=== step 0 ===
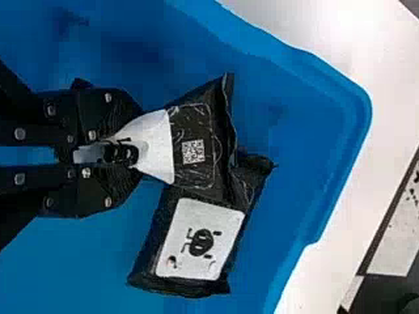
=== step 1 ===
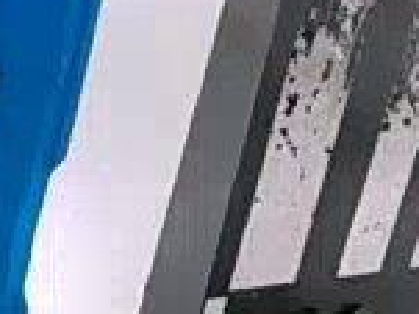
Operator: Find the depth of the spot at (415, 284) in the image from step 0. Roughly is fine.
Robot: Approximately 181 centimeters.
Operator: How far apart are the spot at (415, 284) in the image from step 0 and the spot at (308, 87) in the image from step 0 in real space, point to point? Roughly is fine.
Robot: About 230 centimeters apart.
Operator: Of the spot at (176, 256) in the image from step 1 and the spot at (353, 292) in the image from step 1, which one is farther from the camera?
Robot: The more distant is the spot at (353, 292) in the image from step 1.
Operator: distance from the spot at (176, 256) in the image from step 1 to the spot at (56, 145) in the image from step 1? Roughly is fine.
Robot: It's about 145 centimeters.
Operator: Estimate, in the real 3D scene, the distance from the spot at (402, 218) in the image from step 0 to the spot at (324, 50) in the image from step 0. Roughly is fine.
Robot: About 173 centimeters apart.
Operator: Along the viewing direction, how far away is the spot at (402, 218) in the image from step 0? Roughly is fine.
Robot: I'd estimate 156 centimeters.
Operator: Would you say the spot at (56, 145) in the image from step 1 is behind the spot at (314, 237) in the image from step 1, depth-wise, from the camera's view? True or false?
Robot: false
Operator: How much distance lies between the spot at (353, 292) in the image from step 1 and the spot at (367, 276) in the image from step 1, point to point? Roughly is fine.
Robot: About 12 centimeters apart.
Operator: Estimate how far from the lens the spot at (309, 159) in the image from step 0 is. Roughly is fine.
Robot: I'd estimate 22 centimeters.
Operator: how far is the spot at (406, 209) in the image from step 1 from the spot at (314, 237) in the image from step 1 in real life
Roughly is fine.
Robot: I get 77 centimeters.
